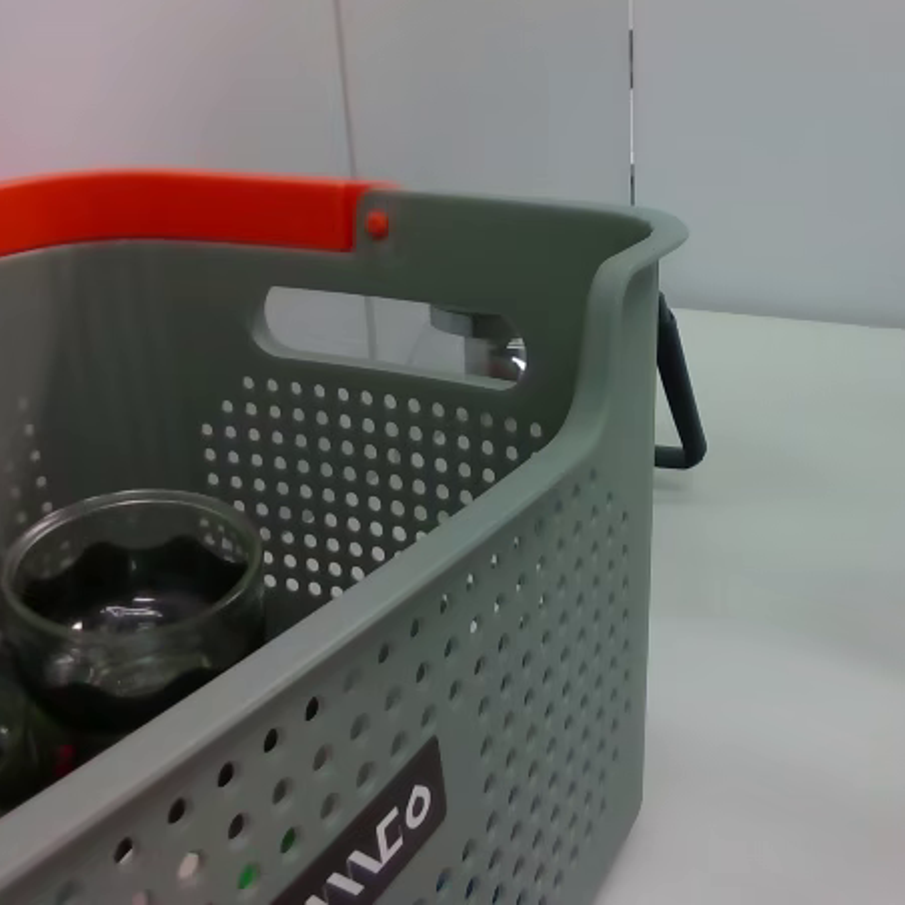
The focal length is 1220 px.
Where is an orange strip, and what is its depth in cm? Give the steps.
Location: (103, 205)
Endpoints: (172, 171), (174, 239)
Size in pixels = sqrt((174 - 172)**2 + (239 - 171)**2) = 68 px
Physical size ~ 2.4 cm
Distance from the camera = focal length * physical size / size in pixels = 1220 * 2.4 / 68 = 43.1 cm
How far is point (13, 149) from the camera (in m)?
0.433
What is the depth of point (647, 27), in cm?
91.5
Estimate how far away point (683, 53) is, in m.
0.912
